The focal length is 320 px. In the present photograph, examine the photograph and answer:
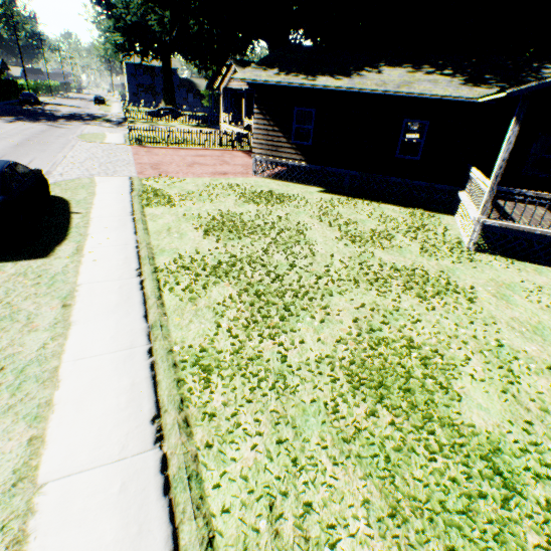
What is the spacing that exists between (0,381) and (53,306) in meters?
1.72

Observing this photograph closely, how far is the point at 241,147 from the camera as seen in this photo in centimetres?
2554

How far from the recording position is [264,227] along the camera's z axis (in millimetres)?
10446

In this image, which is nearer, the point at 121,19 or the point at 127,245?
the point at 127,245

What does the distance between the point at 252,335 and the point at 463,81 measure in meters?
13.7

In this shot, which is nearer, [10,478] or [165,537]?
[165,537]

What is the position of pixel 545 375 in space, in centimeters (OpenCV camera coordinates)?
(453, 167, 534)

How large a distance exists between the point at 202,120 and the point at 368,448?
4609cm

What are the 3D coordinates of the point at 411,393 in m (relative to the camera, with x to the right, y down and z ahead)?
(2.00, 1.72, 4.73)

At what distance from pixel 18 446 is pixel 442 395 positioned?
5.37 metres

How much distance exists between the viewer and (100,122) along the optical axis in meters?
34.2

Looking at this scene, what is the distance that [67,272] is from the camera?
22.4 ft

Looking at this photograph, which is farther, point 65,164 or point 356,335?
point 65,164

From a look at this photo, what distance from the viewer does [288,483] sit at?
3.59 meters

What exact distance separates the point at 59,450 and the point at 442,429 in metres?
4.60

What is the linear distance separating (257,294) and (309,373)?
223 cm

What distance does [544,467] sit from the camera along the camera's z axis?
3.94 m

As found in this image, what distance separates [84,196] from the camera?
37.3 feet

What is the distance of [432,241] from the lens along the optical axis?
10.6 meters

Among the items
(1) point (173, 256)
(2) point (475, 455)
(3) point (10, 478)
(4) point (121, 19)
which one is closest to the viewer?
(3) point (10, 478)

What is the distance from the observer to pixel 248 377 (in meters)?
4.78

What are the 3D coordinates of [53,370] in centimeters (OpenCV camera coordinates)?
(-304, 130, 458)

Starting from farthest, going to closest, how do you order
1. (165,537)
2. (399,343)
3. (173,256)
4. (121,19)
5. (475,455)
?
1. (121,19)
2. (173,256)
3. (399,343)
4. (475,455)
5. (165,537)
